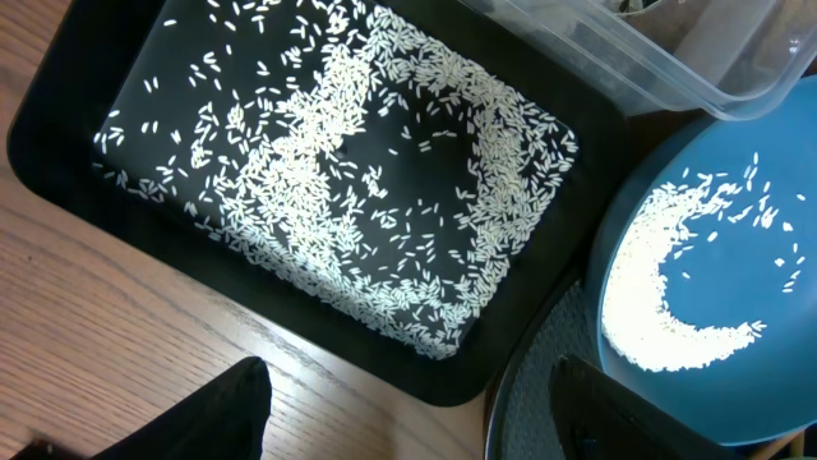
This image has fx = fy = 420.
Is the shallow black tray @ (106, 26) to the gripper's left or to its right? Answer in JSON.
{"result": "left"}

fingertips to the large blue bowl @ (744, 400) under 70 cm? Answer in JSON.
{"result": true}

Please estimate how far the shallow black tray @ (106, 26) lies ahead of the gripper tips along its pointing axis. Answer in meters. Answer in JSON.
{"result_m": 0.165}

